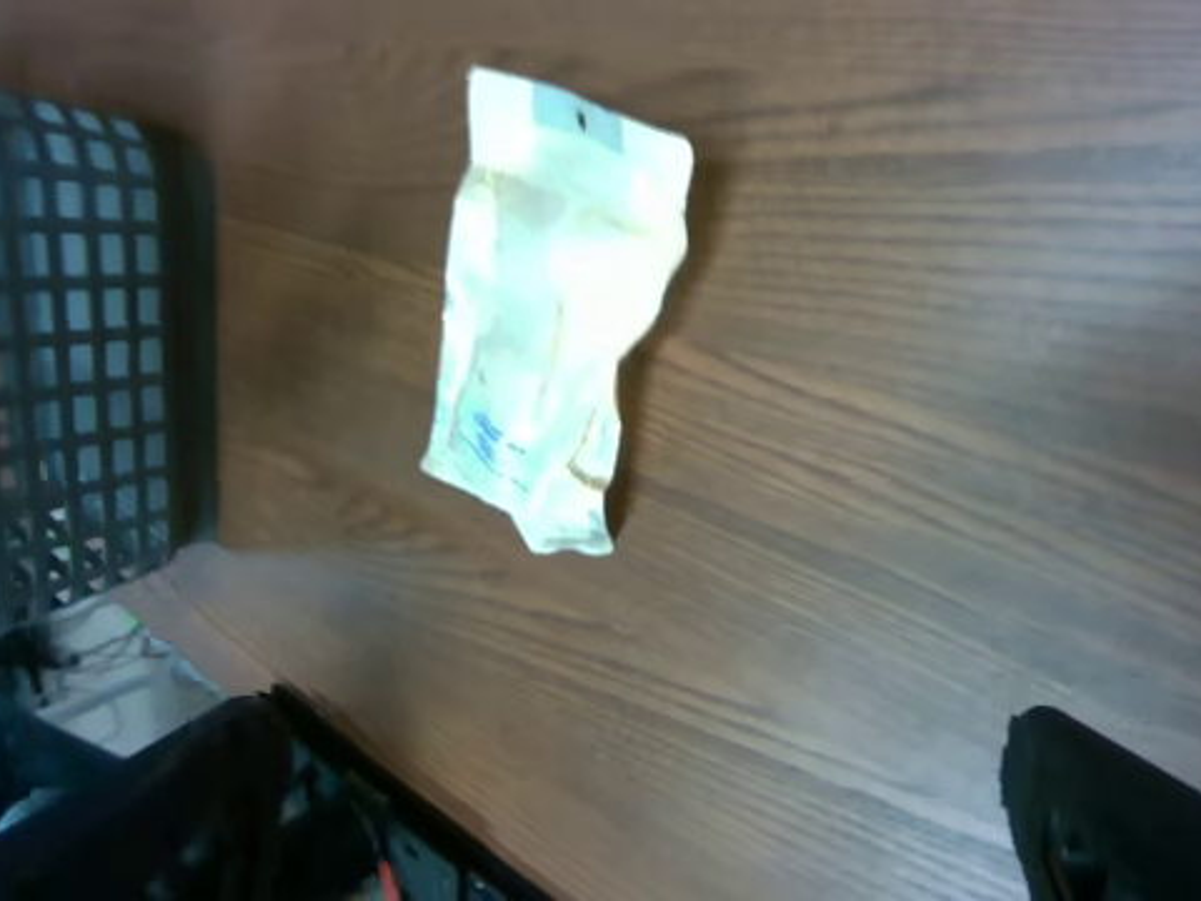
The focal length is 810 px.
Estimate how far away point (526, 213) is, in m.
0.394
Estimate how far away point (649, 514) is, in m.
0.413
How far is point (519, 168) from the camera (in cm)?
40.3
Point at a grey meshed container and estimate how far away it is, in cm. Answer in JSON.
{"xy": [38, 198], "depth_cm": 49.2}
